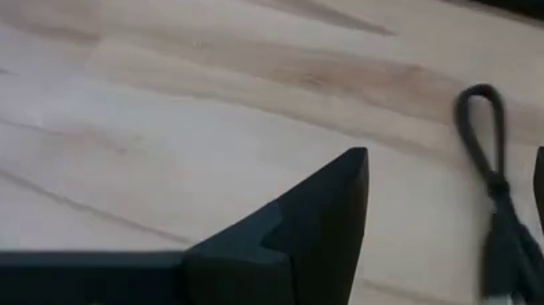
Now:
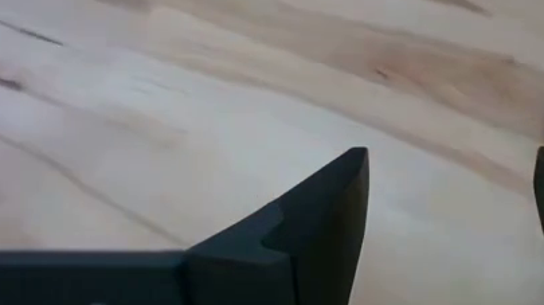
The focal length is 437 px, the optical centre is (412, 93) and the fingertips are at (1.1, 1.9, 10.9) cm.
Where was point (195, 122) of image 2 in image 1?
[149, 131]
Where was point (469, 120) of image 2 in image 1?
[389, 112]
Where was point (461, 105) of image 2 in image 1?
[382, 102]
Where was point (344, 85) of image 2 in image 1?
[283, 93]
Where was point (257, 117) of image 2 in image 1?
[207, 123]
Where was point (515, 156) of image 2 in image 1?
[428, 136]
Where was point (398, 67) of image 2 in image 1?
[328, 78]
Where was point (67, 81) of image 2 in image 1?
[18, 103]
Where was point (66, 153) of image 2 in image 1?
[24, 165]
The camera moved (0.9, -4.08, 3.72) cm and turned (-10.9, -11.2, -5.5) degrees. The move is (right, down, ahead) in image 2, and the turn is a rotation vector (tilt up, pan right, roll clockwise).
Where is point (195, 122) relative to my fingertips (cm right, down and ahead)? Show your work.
In image 1: (149, 131)
Lens distortion: small
With the camera's turn undone = (149, 131) rotated by (10.9, 11.2, 5.5) degrees = (255, 28)
Shift in y = 28 - 122 = -94 px
Pixels from centre = 28 - 93 = -65 px
Depth = (focal length × move down - pixels from centre × move ahead) / shift = (437 × (-4.08) - (-65) × 3.72) / (-94) = (-1782.96 - (-241.8)) / (-94) = -1541.16 / (-94) = 16.4 cm
Right of the camera = (x - centre x) × depth / focal length = (195 - 412) × 16.4 / 437 = -8.1 cm
Down from the camera = (y - centre y) × depth / focal length = (122 - 93) × 16.4 / 437 = 1.1 cm
From the fingertips = (right, down, depth) - fingertips = (-8.1, 1.1, 16.4) - (1.1, 1.9, 10.9) = (-9.2, -0.8, 5.5) cm
Between the fingers? no
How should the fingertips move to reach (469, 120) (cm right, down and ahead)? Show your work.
In image 1: (389, 112)
Lens distortion: small
With the camera's turn undone = (389, 112) rotated by (10.9, 11.2, 5.5) degrees = (478, 30)
Shift in y = 30 - 120 = -90 px
Pixels from centre = 30 - 93 = -63 px
Depth = (focal length × move down - pixels from centre × move ahead) / shift = (437 × (-4.08) - (-63) × 3.72) / (-90) = (-1782.96 - (-234.36)) / (-90) = -1548.6 / (-90) = 17.2 cm
Right of the camera = (x - centre x) × depth / focal length = (469 - 412) × 17.2 / 437 = 2.2 cm
Down from the camera = (y - centre y) × depth / focal length = (120 - 93) × 17.2 / 437 = 1.1 cm
From the fingertips = (right, down, depth) - fingertips = (2.2, 1.1, 17.2) - (1.1, 1.9, 10.9) = (1.1, -0.8, 6.3) cm
Between the fingers? no
